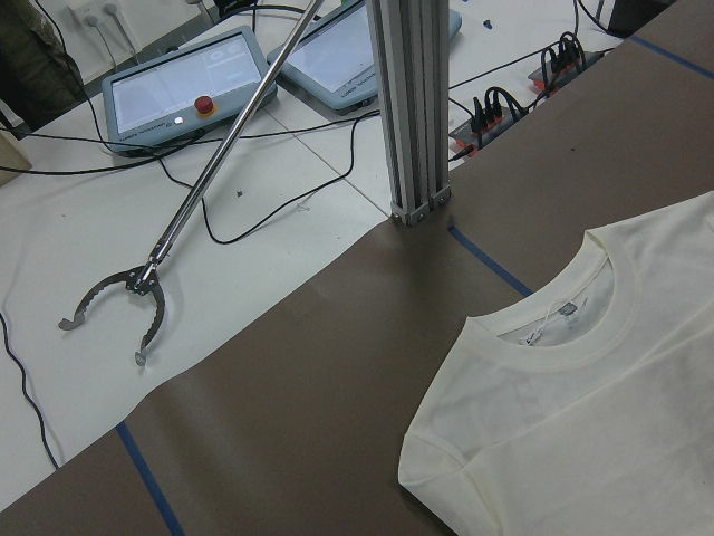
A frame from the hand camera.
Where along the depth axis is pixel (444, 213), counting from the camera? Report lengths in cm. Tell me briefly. Looks like 59.7 cm.
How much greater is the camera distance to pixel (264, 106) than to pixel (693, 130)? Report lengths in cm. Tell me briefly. Around 29.6 cm deeper.
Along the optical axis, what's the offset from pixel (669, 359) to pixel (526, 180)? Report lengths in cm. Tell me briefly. Roughly 13.5 cm farther from the camera.
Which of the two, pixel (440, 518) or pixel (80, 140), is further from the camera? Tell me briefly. Pixel (80, 140) is more distant.
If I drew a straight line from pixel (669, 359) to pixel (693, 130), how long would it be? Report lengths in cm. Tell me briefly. approx 30.3 cm
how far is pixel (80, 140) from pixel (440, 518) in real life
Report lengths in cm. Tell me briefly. Estimated: 87.4 cm.
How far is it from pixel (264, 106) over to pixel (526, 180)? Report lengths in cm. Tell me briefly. About 50.0 cm apart.
